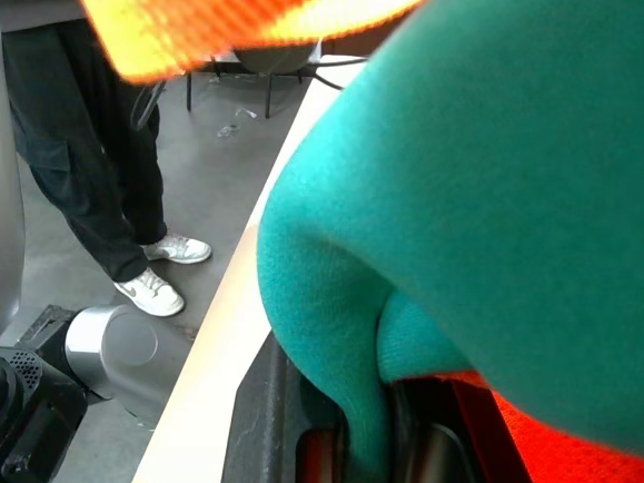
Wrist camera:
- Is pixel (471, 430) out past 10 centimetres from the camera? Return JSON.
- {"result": false}
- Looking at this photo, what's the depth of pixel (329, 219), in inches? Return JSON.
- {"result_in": 2}
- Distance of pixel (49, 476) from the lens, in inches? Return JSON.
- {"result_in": 10}
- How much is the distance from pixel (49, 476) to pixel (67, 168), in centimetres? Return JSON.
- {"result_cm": 77}
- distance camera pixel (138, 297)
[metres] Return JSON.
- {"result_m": 1.16}
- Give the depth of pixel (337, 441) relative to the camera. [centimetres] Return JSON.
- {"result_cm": 6}
